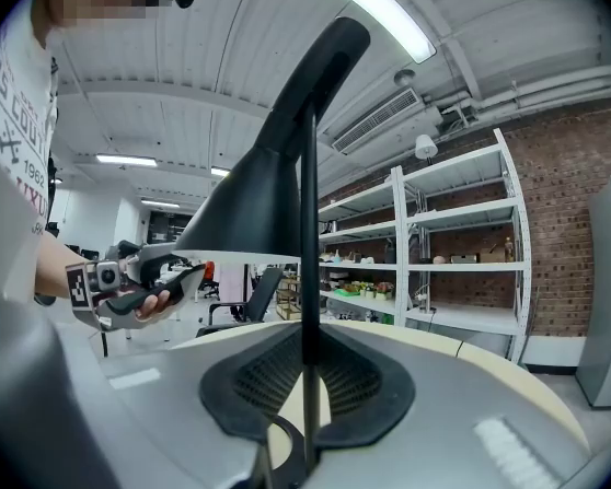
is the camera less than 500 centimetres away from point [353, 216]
Yes.
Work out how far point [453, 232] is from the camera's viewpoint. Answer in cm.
Close to 133.7 centimetres.
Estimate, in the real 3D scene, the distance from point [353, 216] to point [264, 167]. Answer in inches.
~107.1 inches
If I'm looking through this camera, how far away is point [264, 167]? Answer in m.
I'd say 0.126 metres.
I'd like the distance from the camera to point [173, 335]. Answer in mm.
I'd estimate 1648 millimetres.
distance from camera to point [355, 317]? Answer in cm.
228.0 centimetres or so.
